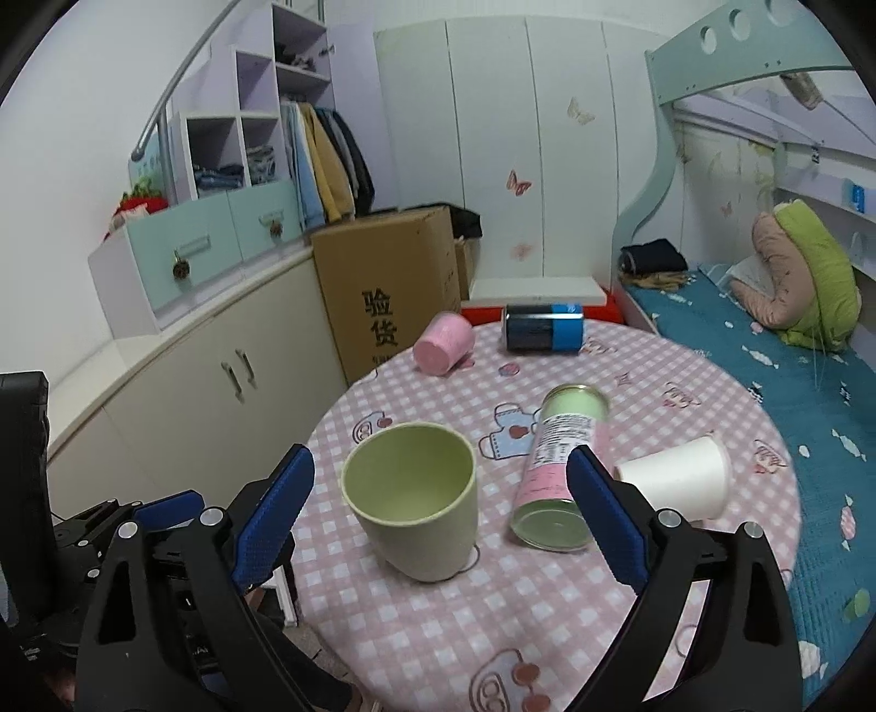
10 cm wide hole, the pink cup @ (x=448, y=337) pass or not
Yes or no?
yes
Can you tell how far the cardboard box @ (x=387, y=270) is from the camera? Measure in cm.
about 109.4 cm
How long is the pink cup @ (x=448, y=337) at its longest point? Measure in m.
about 0.092 m
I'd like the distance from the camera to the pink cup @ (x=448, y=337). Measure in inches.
about 17.4 in
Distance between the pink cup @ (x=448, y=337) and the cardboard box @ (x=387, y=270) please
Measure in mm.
about 726 mm
